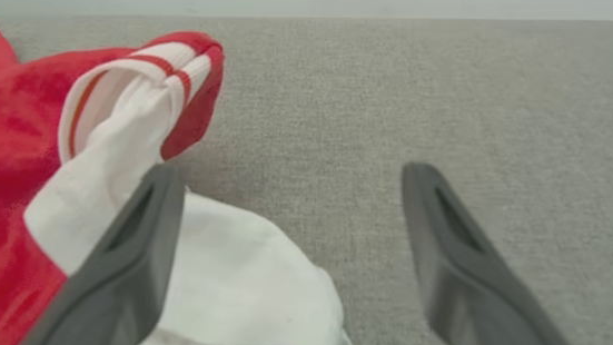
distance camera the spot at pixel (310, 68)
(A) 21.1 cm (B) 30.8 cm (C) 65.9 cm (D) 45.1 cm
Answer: (B)
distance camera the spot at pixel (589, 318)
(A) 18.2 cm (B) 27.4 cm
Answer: (A)
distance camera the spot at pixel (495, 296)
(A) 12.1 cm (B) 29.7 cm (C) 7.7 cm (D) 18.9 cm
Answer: (C)
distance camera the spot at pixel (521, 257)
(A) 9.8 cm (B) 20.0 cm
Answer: (B)
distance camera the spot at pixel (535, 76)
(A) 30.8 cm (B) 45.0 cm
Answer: (A)
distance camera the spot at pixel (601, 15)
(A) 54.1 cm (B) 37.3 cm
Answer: (A)
